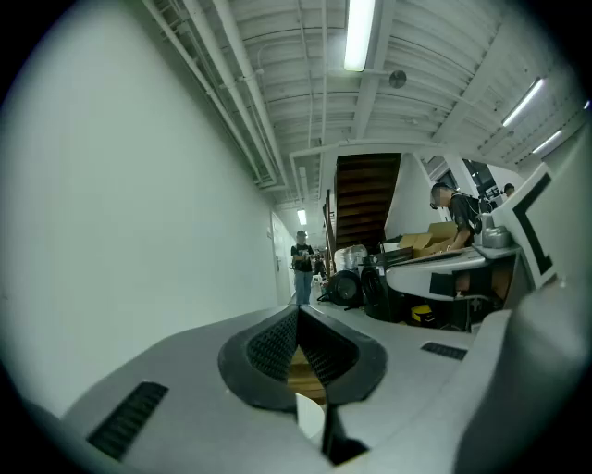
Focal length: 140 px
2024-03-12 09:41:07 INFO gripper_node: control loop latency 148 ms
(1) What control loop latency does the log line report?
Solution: The log line reports a control loop latency of 148 ms.
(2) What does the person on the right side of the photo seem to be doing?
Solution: They seem to be leaning over an open cardboard box and handling what's in it.
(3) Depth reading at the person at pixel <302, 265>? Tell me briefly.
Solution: About 8.1 ft from the camera.
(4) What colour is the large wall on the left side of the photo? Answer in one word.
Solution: White
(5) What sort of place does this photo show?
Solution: It shows an indoor workspace with white walls, exposed ceiling pipes and a staircase at the back.
